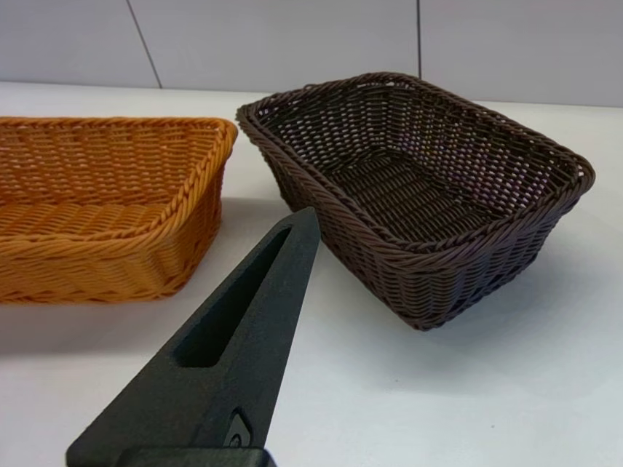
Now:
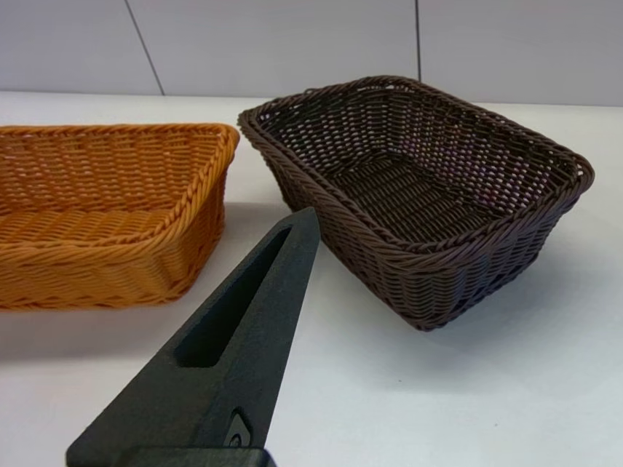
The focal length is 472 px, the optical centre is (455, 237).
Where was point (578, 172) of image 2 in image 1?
[578, 172]
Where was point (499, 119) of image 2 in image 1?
[500, 118]
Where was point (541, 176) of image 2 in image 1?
[542, 176]
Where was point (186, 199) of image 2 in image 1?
[183, 194]
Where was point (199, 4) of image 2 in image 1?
out of view
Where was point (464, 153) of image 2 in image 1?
[464, 151]
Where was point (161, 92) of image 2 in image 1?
[159, 85]
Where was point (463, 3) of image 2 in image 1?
[464, 0]
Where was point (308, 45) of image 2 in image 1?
[308, 40]
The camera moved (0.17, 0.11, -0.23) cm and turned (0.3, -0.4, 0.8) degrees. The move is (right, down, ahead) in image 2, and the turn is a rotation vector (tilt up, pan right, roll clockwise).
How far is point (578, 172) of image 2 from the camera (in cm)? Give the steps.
In image 1: (578, 172)
Lens distortion: small
Corrected for the turn = (578, 172) rotated by (-0.3, 0.4, -0.8) degrees = (581, 173)
Shift in x = 581 - 578 = 3 px, too small to triangulate
Depth by eye: about 38.1 cm
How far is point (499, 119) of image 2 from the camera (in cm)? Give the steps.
In image 1: (500, 118)
Lens distortion: small
Corrected for the turn = (500, 118) rotated by (-0.3, 0.4, -0.8) degrees = (502, 120)
Shift in x = 502 - 499 = 3 px, too small to triangulate
Depth by eye: about 44.7 cm
